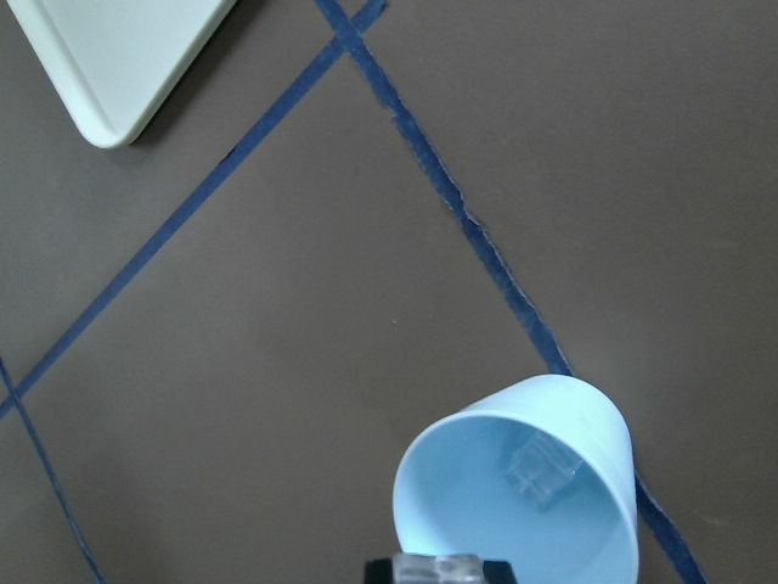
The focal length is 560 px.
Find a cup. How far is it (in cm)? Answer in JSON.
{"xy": [519, 479], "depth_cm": 23.2}
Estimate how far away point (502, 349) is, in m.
0.251
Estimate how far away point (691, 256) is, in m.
0.211
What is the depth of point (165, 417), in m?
0.367
